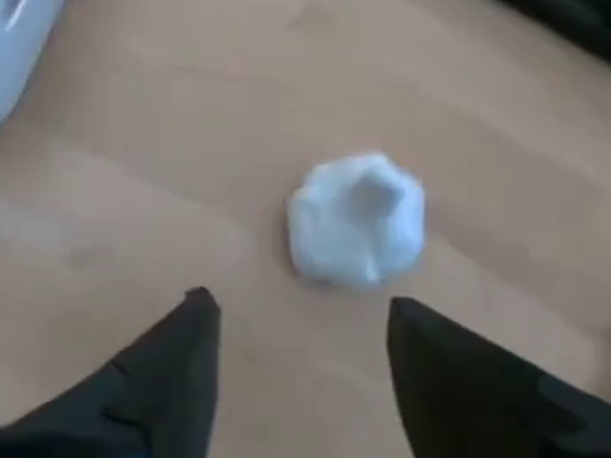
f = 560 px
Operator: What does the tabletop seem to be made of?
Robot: Light wood, it seems.
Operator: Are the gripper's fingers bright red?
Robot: No, they're black.
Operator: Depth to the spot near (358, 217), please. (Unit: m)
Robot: 0.216
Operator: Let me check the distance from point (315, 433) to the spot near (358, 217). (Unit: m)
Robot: 0.101
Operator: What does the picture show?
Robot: A blurry view of a small, whitish, lumpy object on a light brown surface, with two dark gripper fingers at the bottom and parts of other objects at the edges.
